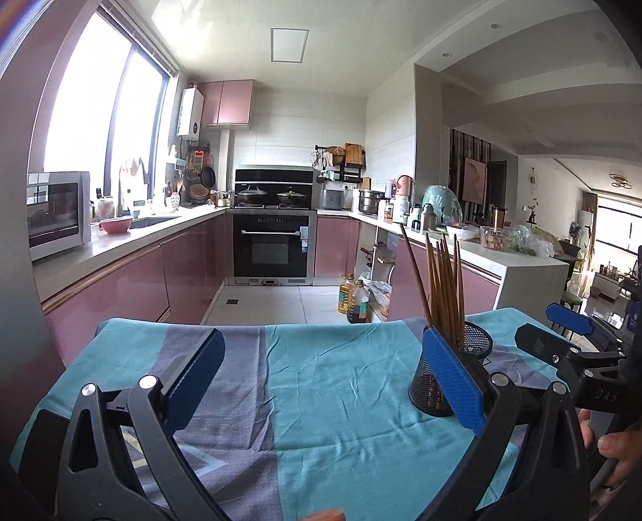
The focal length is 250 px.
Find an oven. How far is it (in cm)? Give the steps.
Pixel: (273, 243)
Opposite edges: (233, 246), (315, 246)
Apparent size = 315 - 233 = 82 px
Actual size ≈ 80.0 cm
Distance from the camera = focal length × actual size / apparent size = 250 × 80.0 / 82 = 243.9 cm
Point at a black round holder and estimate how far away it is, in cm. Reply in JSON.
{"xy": [424, 391], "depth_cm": 23.9}
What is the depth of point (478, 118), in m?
2.365
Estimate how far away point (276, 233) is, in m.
2.316
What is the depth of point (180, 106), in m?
1.747
